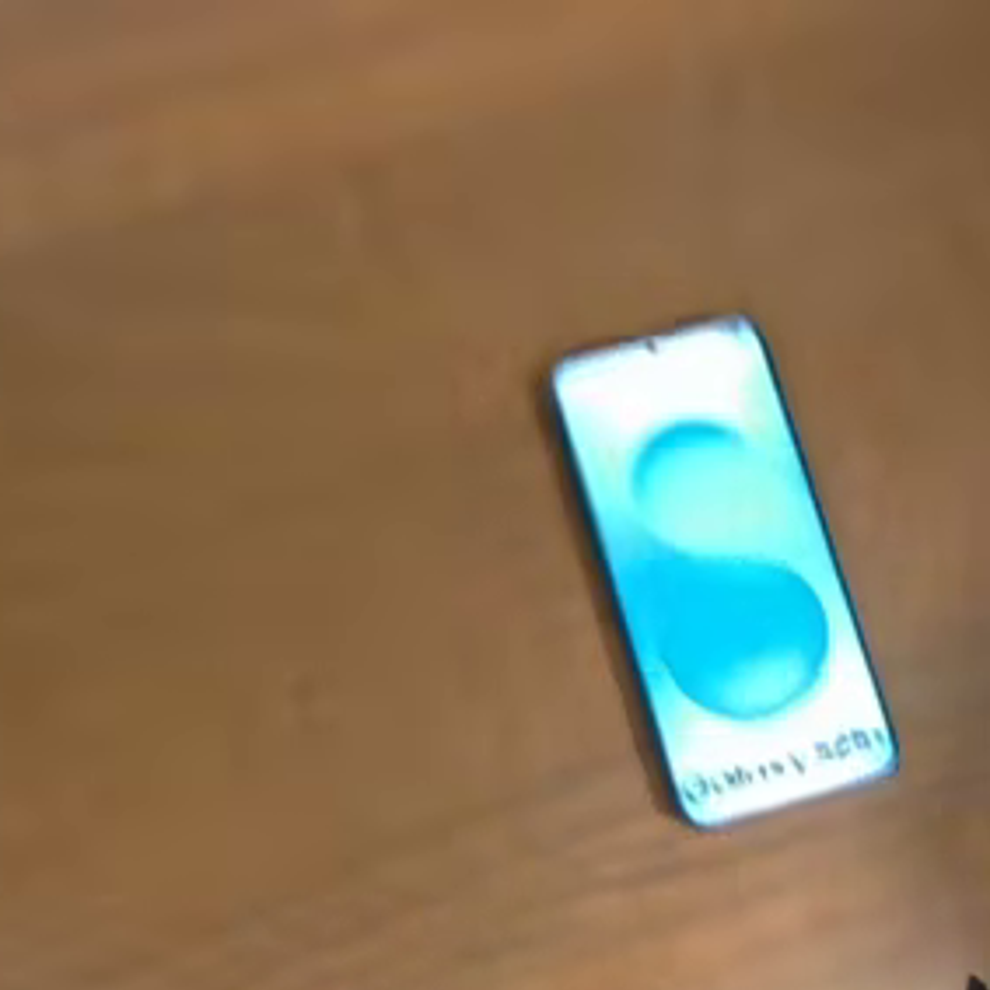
The span of the phone at (x=750, y=662) from edge to edge is 0.074 m.
Measured along its longest side, the phone at (x=750, y=662) is about 0.159 m.
Measured from the camera, the phone at (x=750, y=662) is 0.369 m away.
